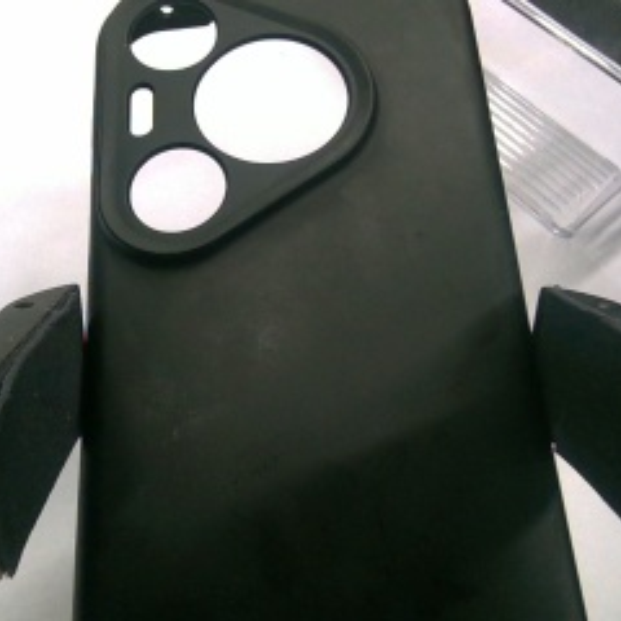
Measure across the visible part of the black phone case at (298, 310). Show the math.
Real size: about 7.4 cm
Opposite edges: (91, 310), (523, 310)
Size in pixels = 523 - 91 = 432 px
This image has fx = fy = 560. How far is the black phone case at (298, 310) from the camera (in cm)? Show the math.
Depth = focal length * real size / size in pixels = 560 * 7.4 / 432 = 9.6 cm
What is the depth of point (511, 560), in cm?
8.2
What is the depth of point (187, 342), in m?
0.095
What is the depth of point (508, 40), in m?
0.370
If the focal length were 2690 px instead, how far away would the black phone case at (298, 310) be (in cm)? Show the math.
Depth = focal length * real size / size in pixels = 2690 * 7.4 / 432 = 46.1 cm
